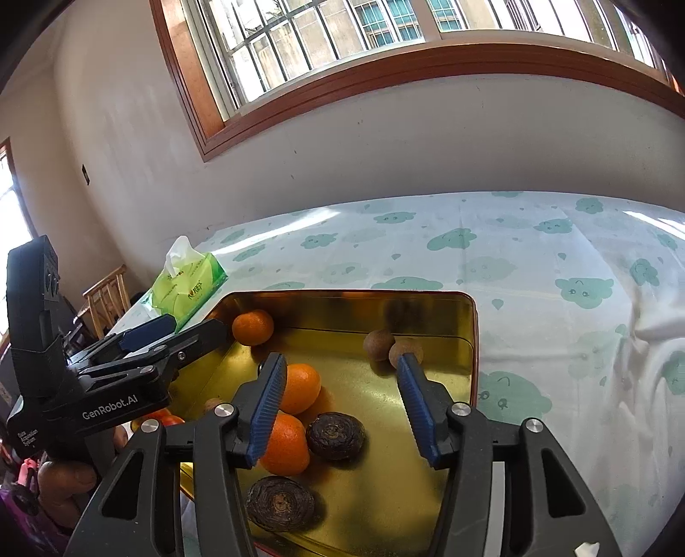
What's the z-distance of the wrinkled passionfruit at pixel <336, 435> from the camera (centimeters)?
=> 14.1 cm
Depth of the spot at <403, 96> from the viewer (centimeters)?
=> 41.7 cm
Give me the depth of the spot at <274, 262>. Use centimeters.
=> 40.4 cm
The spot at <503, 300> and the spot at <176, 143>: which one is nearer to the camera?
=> The spot at <503, 300>
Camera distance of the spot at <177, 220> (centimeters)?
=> 104.1 cm
